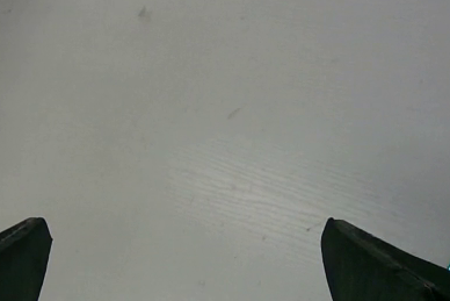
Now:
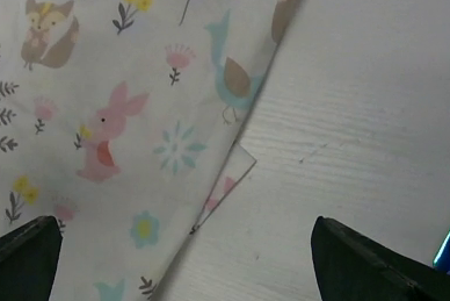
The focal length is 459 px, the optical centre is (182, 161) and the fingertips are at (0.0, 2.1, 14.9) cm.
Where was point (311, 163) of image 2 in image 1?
[316, 232]
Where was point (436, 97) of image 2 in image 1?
[422, 191]
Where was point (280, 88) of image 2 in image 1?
[295, 167]
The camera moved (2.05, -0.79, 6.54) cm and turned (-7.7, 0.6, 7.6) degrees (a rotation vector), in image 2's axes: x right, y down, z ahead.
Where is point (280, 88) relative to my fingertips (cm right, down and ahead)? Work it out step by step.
Match in image 1: (295, 167)
Lens distortion: small
With the camera's turn undone = (295, 167) rotated by (7.7, -0.6, -7.6) degrees = (287, 90)
Disparity in x = 287 - 280 = 7 px, too small to triangulate
Depth by eye ≈ 30.1 cm
Right of the camera = (x - centre x) * depth / focal length = (280 - 182) * 30.1 / 459 = 6.4 cm
Down from the camera = (y - centre y) * depth / focal length = (88 - 161) * 30.1 / 459 = -4.8 cm
Offset = (right, down, depth) - fingertips = (6.4, -4.8, 30.1) - (0.0, 2.1, 14.9) = (6.4, -6.9, 15.2) cm
Between the fingers? no
